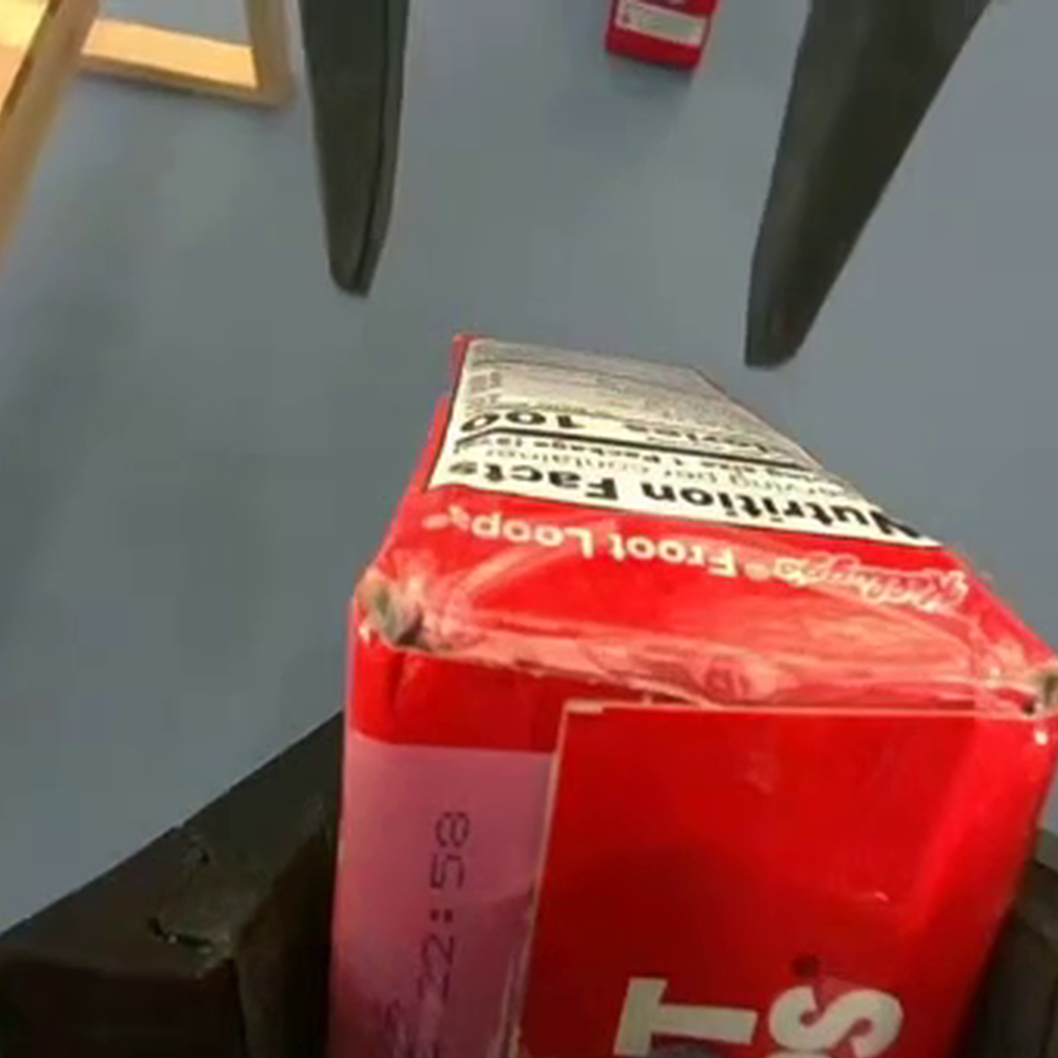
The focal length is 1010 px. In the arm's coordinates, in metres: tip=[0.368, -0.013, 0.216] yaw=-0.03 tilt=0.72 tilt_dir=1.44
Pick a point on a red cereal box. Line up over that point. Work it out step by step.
Red cereal box: pixel (708, 708)
Going straight down, the gripper lands at: (579, 743)
Error right in the image: about -0.002 m
Error up in the image: about -0.008 m (measured in the arm's xy plane; from this camera angle, the point appears above the landing spot)
Image right, in the arm's axes = (cos(yaw), sin(yaw)) = (cos(-0.03), sin(-0.03)) = (1.000, -0.030)
Image up, in the arm's axes = (-sin(yaw), cos(yaw)) = (0.030, 1.000)
Move = error right * image right + error up * image up = -0.002 * (1.000, -0.030) + (-0.008) * (0.030, 1.000) = (-0.002, -0.008) m
New position = tip + move = (0.368, -0.013) + (-0.002, -0.008) = (0.366, -0.021) m
Length of the move = sqrt((-0.002)^2 + (-0.008)^2) = 0.008 m
Lined up before moving (within 0.02 m)? 0.008 < 0.02, so yes
